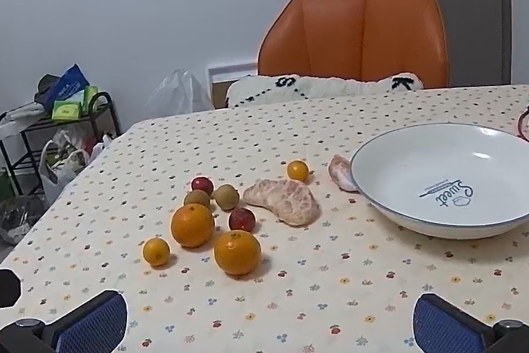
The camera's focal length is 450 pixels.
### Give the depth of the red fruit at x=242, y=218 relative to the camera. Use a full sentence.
Measured from the camera, the red fruit at x=242, y=218 is 16.7 inches away.

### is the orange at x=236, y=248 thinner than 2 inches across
yes

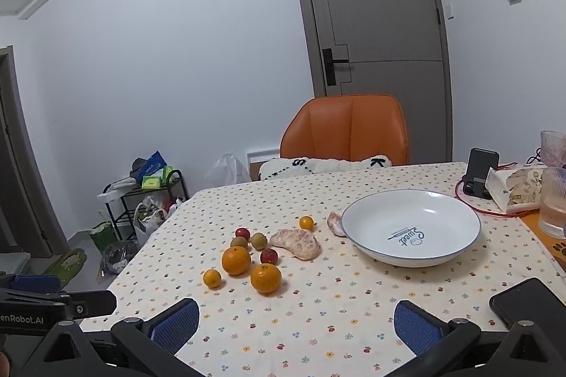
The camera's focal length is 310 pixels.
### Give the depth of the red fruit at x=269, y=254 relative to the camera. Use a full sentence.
Measured from the camera, the red fruit at x=269, y=254 is 17.0 inches away.

